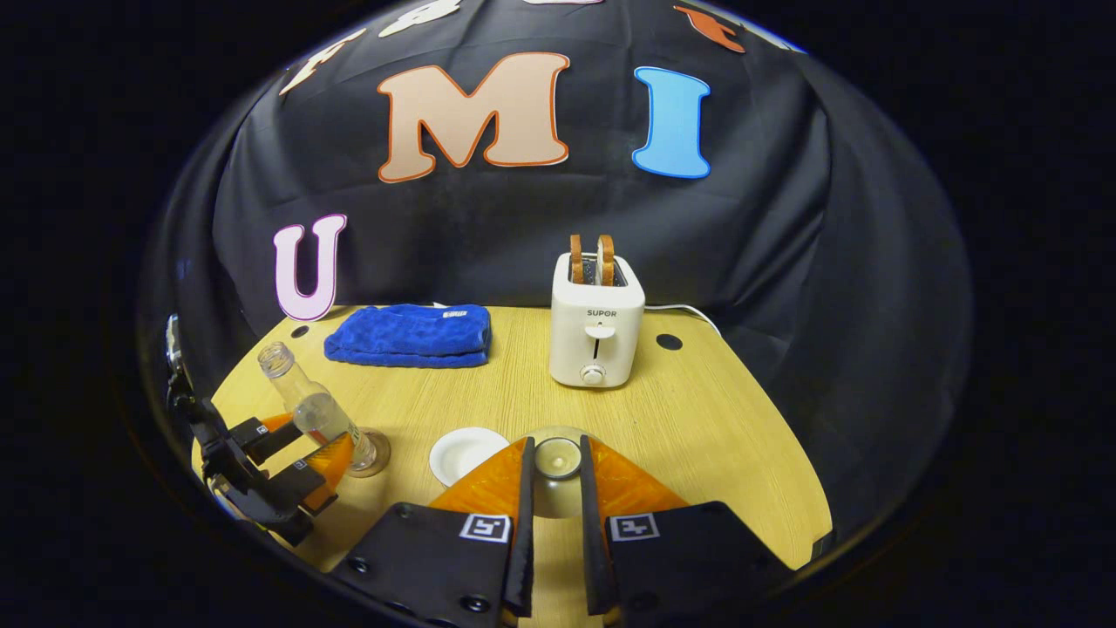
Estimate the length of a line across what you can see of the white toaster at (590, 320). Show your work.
Real size ≈ 11.6 cm
Edges: (551, 318), (640, 323)
Size in the image = √((640 − 551)² + (323 − 318)²) = 89 px
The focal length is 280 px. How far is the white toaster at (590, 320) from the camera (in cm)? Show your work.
Distance = focal length × real size / size in the image = 280 × 11.6 / 89 = 36.5 cm
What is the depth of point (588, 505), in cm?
8.0
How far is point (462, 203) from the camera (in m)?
0.51
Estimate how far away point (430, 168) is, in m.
0.45
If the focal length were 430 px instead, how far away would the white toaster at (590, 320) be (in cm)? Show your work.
Distance = focal length × real size / size in the image = 430 × 11.6 / 89 = 56.0 cm
